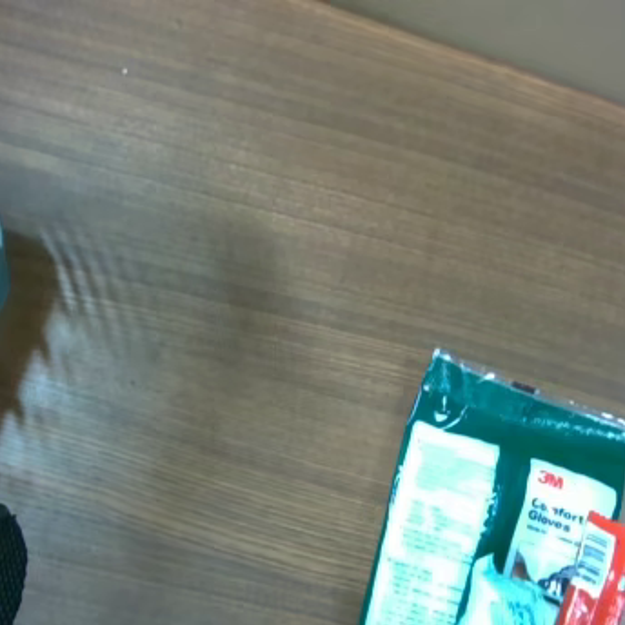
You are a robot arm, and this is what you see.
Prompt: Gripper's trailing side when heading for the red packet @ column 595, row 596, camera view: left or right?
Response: Left.

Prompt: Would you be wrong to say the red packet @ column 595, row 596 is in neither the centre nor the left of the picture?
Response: No.

